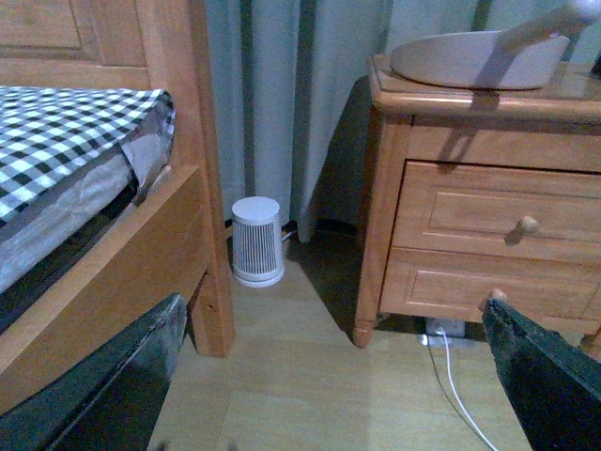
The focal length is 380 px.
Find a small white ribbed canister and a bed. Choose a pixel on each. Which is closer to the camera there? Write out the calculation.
Small white ribbed canister: pixel (255, 240), depth ≈ 84.8 cm
Bed: pixel (66, 132), depth ≈ 30.8 cm
Depths: 30.8 < 84.8
Closer: bed
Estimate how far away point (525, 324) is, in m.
0.086
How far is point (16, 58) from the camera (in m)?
0.453
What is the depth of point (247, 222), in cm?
82.6
